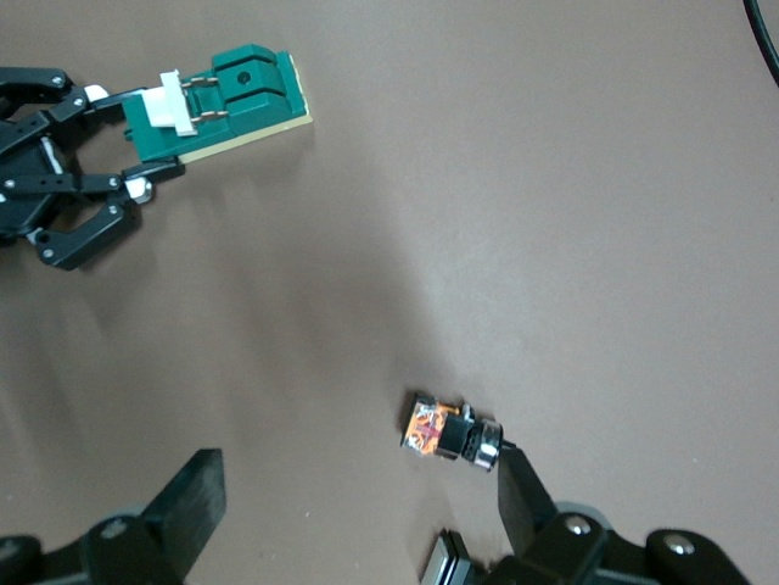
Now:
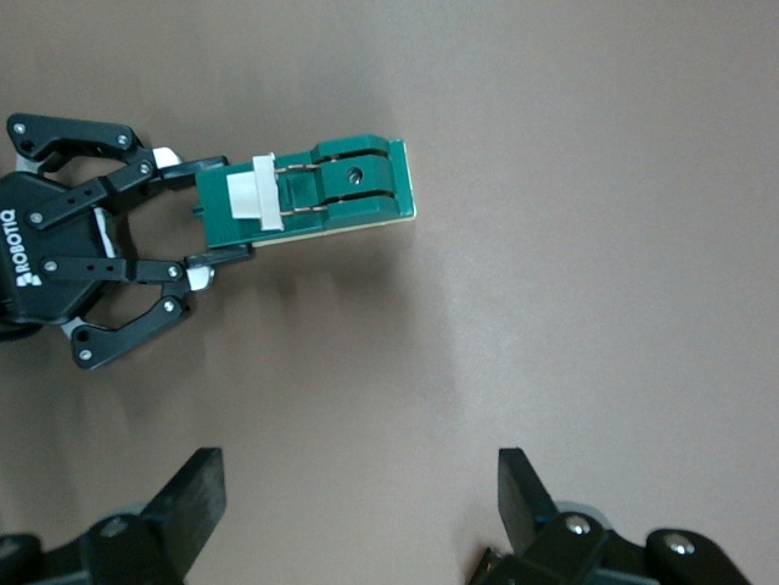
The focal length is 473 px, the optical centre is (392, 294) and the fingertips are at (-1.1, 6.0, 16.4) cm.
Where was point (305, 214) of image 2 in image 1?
[213, 120]
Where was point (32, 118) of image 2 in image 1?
out of view
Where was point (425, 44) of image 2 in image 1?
out of view
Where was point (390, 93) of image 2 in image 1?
[277, 19]
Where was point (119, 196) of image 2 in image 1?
[62, 128]
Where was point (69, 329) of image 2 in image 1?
[33, 235]
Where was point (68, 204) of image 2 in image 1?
[18, 133]
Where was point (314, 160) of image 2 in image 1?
[214, 74]
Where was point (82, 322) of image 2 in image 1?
[43, 229]
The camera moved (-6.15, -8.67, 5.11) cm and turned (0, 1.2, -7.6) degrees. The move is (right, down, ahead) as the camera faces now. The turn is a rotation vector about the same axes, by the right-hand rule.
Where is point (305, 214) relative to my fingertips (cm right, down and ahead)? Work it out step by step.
In image 1: (213, 120)
Lens distortion: small
Without the rotation = (213, 120) rotated by (0, -1.2, 7.6) degrees = (226, 96)
Disparity in y = 96 - 214 = -118 px
Pixels from centre = 96 - 294 = -198 px
Depth = (focal length * move down - pixels from centre * move ahead) / disparity = (473 * (-8.67) - (-198) * 5.11) / (-118) = (-4100.91 - (-1011.78)) / (-118) = -3089.13 / (-118) = 26.2 cm
Right of the camera = (x - centre x) * depth / focal length = (305 - 392) * 26.2 / 473 = -4.8 cm
Down from the camera = (y - centre y) * depth / focal length = (214 - 294) * 26.2 / 473 = -4.4 cm
Offset = (right, down, depth) - fingertips = (-4.8, -4.4, 26.2) - (-1.1, 6.0, 16.4) = (-3.7, -10.4, 9.8) cm
Between the fingers? no
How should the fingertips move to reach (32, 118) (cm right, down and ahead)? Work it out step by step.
In image 1: out of view, so can't triangulate
Estimated depth ≈ 24.5 cm
Right of the camera ≈ -18.9 cm
Down from the camera ≈ -9.2 cm
Offset = (right, down, depth) - fingertips = (-18.9, -9.2, 24.5) - (-1.1, 6.0, 16.4) = (-17.8, -15.2, 8.1) cm
Between the fingers? no
